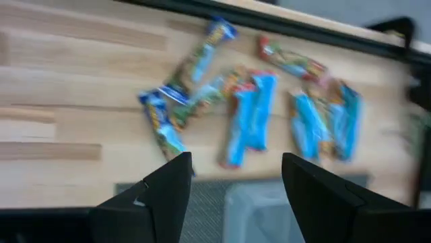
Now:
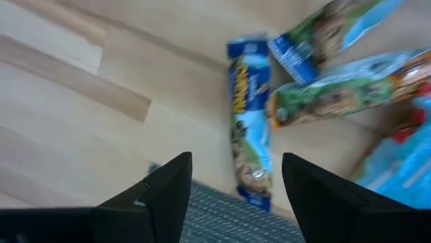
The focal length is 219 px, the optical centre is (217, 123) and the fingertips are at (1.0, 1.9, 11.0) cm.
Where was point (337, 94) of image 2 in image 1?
[202, 103]
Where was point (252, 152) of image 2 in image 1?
[173, 147]
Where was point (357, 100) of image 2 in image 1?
[211, 103]
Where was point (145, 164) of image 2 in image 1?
[110, 186]
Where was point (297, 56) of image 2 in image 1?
[176, 92]
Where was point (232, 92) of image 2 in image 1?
[150, 120]
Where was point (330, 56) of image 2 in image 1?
[190, 87]
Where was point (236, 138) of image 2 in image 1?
[162, 143]
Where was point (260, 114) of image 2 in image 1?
[169, 126]
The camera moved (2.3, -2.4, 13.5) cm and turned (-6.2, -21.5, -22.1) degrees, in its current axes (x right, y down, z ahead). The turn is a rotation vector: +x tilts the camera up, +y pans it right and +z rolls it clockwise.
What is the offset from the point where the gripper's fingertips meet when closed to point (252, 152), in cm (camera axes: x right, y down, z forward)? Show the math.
Same point in image 1: (173, 147)
Lens distortion: small
Corrected for the turn = (173, 147) rotated by (6.2, 21.5, 22.1) degrees = (253, 121)
Parallax in y = 121 − 152 = -31 px
Pixels from centre = 121 − 123 = -2 px
Depth = (focal length × move down − pixels from centre × move ahead) ÷ parallax = (219 × (-2.4) − (-2) × 13.5) ÷ (-31) = (-525.6 − (-27)) ÷ (-31) = -498.6 ÷ (-31) = 16.1 cm
Right of the camera = (x − centre x) × depth ÷ focal length = (252 − 217) × 16.1 ÷ 219 = 2.6 cm
Down from the camera = (y − centre y) × depth ÷ focal length = (152 − 123) × 16.1 ÷ 219 = 2.1 cm
Offset = (right, down, depth) − fingertips = (2.6, 2.1, 16.1) − (1.0, 1.9, 11.0) = (1.6, 0.2, 5.1) cm
Would closing now pinch that exact spot? no
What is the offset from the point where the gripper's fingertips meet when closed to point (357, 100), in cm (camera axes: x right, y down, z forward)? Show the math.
Same point in image 1: (211, 103)
Lens distortion: small
Corrected for the turn = (211, 103) rotated by (6.2, 21.5, 22.1) degrees = (309, 93)
Parallax in x = 309 − 357 = -48 px
Pixels from centre = 309 − 217 = 92 px
Depth = (focal length × move right − pixels from centre × move ahead) ÷ parallax = (219 × 2.3 − 92 × 13.5) ÷ (-48) = (503.7 − 1242) ÷ (-48) = -738.3 ÷ (-48) = 15.4 cm
Right of the camera = (x − centre x) × depth ÷ focal length = (357 − 217) × 15.4 ÷ 219 = 9.8 cm
Down from the camera = (y − centre y) × depth ÷ focal length = (100 − 123) × 15.4 ÷ 219 = -1.6 cm
Offset = (right, down, depth) − fingertips = (9.8, -1.6, 15.4) − (1.0, 1.9, 11.0) = (8.8, -3.5, 4.4) cm
Would closing now pinch that exact spot? no
